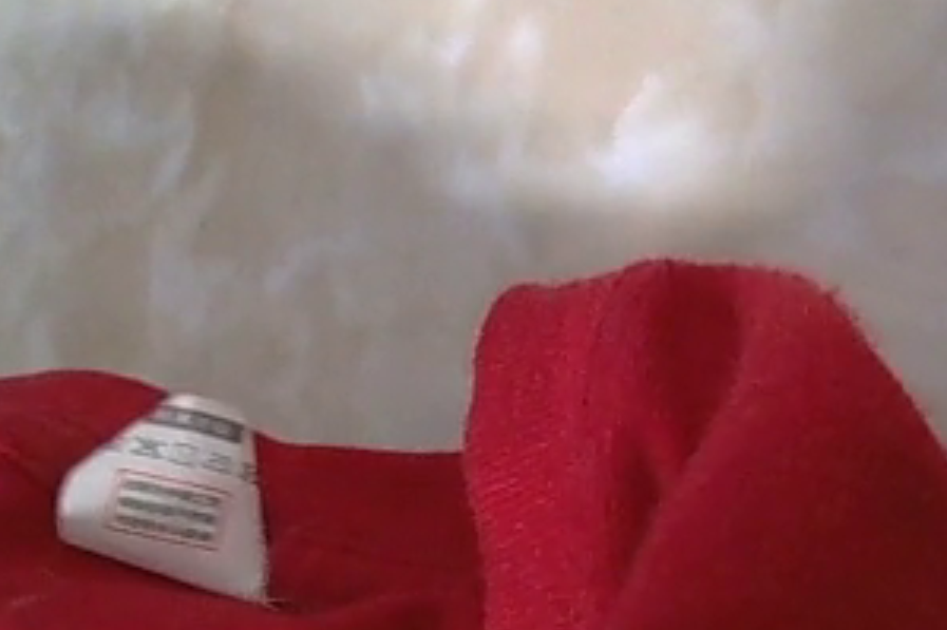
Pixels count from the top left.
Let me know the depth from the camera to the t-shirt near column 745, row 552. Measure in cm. 7.8 cm.
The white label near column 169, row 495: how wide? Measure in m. 0.022 m.
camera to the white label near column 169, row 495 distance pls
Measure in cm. 14.5 cm.
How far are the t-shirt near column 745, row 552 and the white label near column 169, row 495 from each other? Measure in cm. 9.1 cm.
